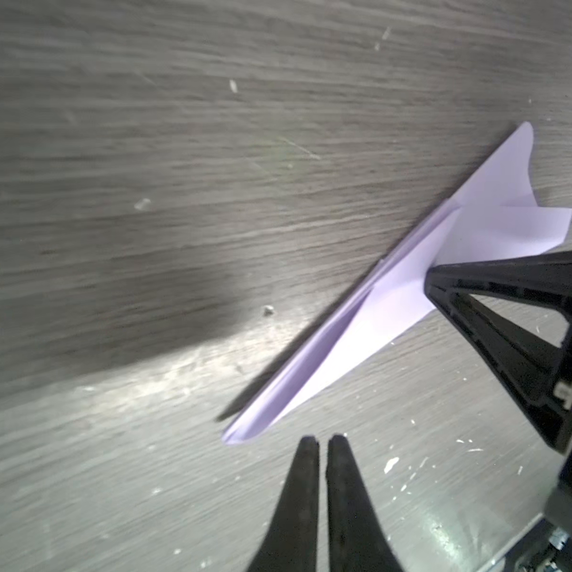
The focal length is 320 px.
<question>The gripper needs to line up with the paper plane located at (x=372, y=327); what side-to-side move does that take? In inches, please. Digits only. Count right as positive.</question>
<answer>+1.0</answer>
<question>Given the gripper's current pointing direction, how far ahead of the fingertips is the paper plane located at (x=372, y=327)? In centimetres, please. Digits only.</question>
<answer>6.3</answer>
